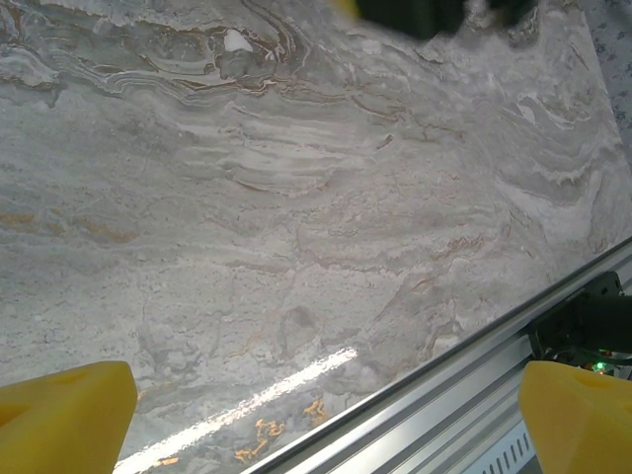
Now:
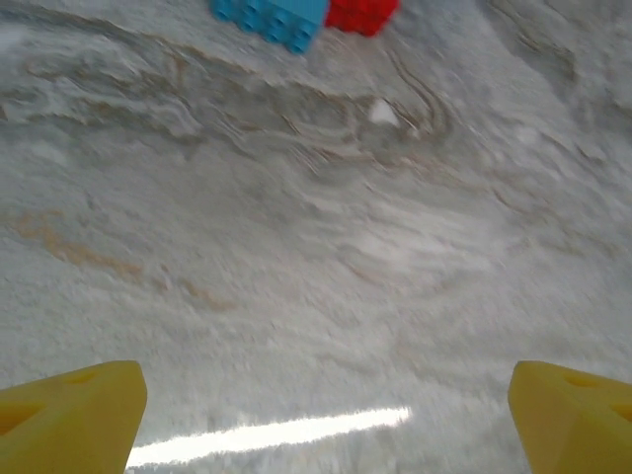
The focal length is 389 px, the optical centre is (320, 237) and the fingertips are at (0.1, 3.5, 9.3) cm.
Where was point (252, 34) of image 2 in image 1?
out of view
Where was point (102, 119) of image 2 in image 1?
out of view
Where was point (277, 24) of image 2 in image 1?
out of view
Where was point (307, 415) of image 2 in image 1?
[232, 317]
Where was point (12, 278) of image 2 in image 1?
out of view
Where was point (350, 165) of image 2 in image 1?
[216, 92]
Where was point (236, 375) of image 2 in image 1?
[155, 296]
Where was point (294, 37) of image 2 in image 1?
out of view
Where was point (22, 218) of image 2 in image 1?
out of view
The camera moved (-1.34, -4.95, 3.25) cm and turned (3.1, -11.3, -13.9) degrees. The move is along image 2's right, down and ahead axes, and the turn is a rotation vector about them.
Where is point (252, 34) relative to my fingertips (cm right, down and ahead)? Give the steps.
Same point in image 1: out of view, so can't triangulate
Depth by eye ≈ 24.1 cm
Right of the camera ≈ -4.3 cm
Down from the camera ≈ -12.7 cm
Offset = (right, down, depth) − fingertips = (-4.3, -12.7, 24.1) − (0.1, 3.5, 9.3) = (-4.4, -16.2, 14.8) cm
Would the fingertips close on that exact spot? no
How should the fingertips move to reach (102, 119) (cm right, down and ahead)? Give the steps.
Same point in image 1: out of view, so can't triangulate
Depth by eye ≈ 20.8 cm
Right of the camera ≈ -11.8 cm
Down from the camera ≈ -6.4 cm
Offset = (right, down, depth) − fingertips = (-11.8, -6.4, 20.8) − (0.1, 3.5, 9.3) = (-11.9, -9.9, 11.5) cm
Would the fingertips close on that exact spot? no
